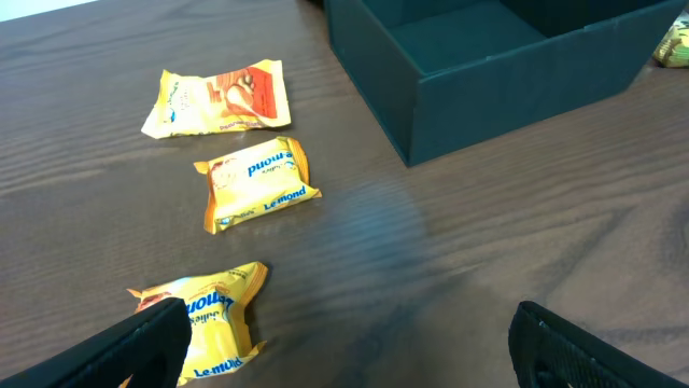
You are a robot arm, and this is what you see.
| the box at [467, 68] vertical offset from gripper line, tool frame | up 5 cm |
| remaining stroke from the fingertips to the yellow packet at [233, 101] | 21 cm |
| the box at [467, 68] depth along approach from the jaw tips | 14 cm |
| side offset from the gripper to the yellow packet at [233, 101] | left 9 cm |
